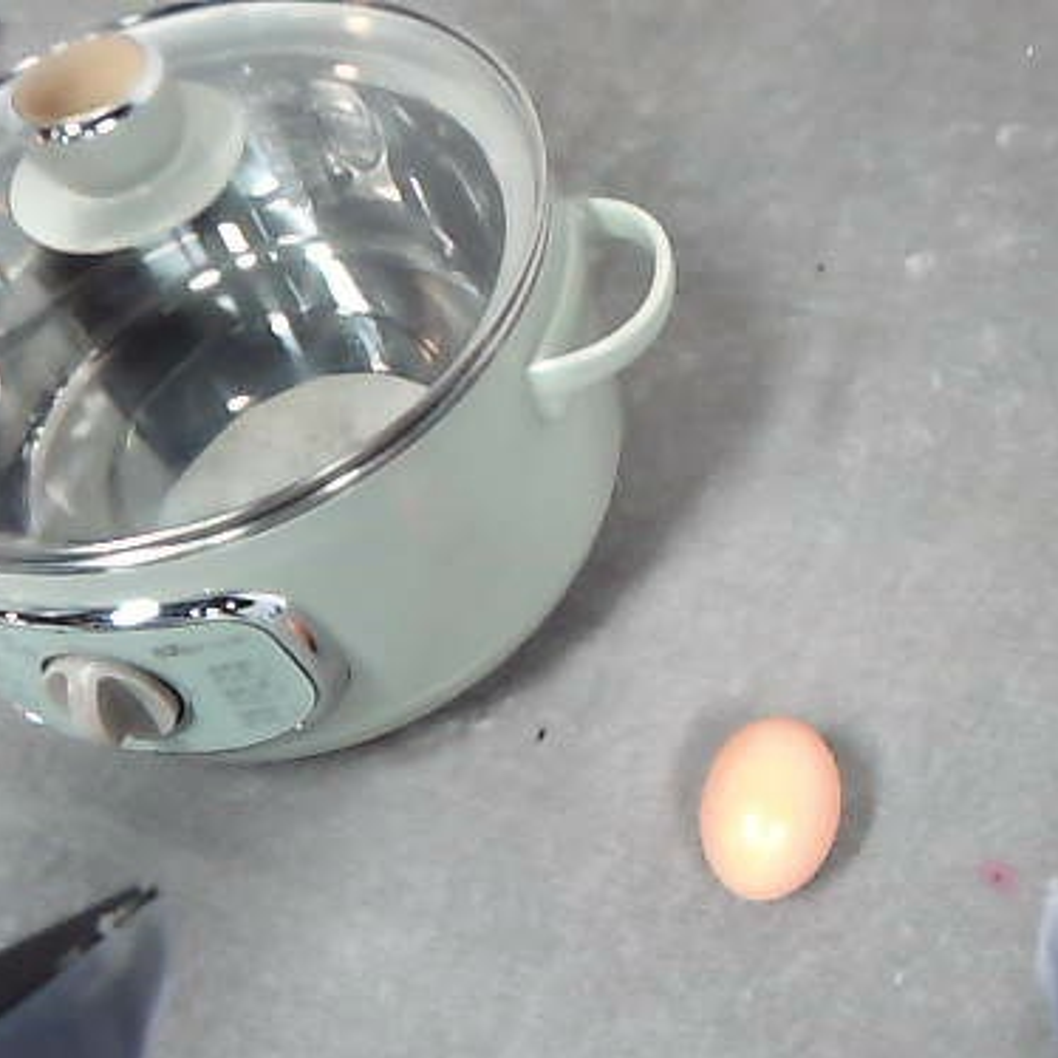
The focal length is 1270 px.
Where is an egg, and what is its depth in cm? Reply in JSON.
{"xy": [770, 804], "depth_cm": 38.2}
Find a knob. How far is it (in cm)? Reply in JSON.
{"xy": [117, 705], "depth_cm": 36.8}
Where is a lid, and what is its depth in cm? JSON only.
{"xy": [179, 275], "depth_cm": 47.1}
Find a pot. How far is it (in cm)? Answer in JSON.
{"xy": [205, 360], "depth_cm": 49.1}
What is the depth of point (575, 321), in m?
0.385
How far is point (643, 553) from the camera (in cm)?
47.6
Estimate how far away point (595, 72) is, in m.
0.616
